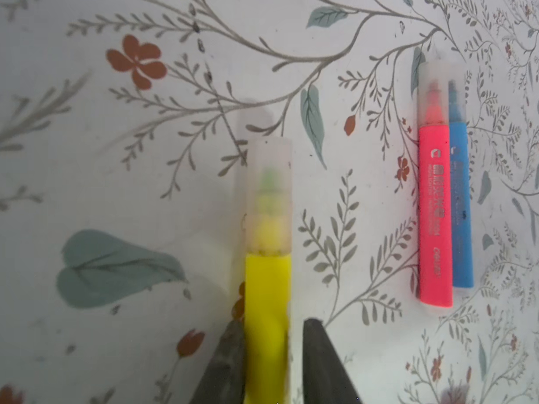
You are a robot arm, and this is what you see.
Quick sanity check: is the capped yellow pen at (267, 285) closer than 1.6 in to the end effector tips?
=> Yes.
